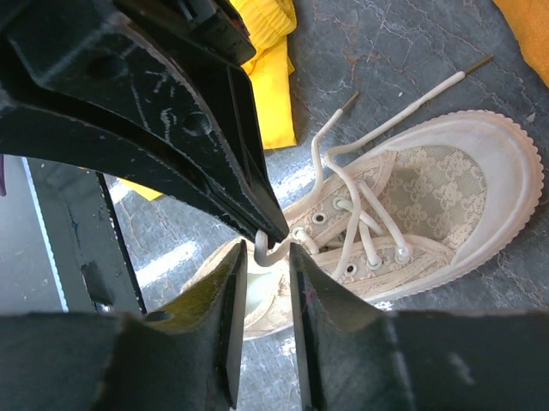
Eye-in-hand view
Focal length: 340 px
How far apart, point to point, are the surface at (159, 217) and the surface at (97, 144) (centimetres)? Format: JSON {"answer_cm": 26.9}
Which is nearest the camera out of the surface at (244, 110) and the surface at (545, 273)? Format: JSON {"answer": "surface at (244, 110)"}
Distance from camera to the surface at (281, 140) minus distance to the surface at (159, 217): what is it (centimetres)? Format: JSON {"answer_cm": -7.6}
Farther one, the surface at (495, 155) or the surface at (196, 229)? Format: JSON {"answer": "surface at (196, 229)"}
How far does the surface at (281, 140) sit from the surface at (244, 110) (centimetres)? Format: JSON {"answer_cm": 12.5}
